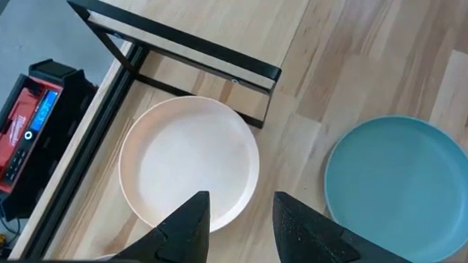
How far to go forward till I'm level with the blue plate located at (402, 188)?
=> 9.5 inches
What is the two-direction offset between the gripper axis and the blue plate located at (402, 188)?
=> 9.0 inches right, 4.5 inches down
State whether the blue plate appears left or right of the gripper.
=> right
